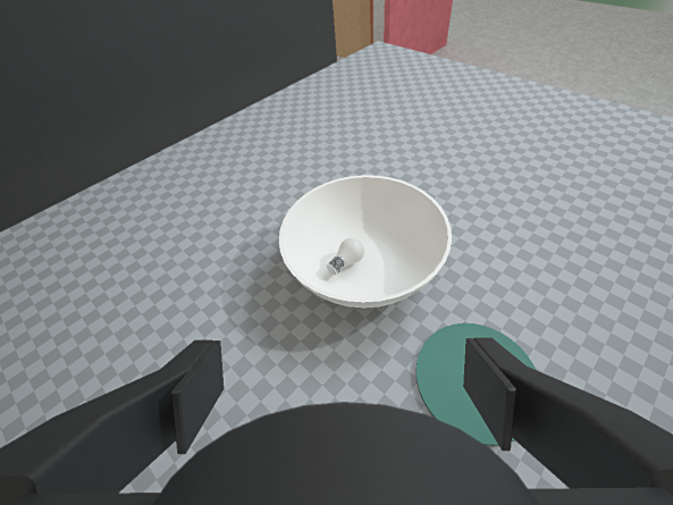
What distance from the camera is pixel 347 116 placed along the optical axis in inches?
21.39

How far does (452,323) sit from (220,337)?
20.6cm

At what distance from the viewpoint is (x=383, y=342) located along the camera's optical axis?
0.980 ft

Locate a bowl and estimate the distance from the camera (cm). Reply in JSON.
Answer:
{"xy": [385, 229], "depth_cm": 37.1}

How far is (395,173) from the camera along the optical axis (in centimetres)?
44.4

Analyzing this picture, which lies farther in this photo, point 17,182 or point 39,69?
point 17,182

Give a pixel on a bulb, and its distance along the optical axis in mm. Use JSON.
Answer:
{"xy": [346, 254], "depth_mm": 330}

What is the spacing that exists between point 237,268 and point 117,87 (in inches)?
16.65

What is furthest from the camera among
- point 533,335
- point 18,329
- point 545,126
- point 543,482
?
point 545,126

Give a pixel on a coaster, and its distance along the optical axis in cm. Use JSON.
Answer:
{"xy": [448, 376], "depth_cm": 27.2}

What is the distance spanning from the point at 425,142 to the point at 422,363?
322 mm

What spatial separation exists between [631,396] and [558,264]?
12.4 centimetres

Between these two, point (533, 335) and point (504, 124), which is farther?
point (504, 124)

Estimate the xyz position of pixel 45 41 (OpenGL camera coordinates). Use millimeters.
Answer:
(-393, 286, -475)

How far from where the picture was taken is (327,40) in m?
0.810

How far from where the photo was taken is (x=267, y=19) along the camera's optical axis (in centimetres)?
68.1

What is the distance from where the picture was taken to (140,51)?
558mm

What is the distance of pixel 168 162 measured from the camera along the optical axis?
1.636ft

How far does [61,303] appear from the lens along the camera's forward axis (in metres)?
0.354

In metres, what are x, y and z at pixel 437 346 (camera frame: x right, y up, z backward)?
(0.084, -0.078, -0.288)
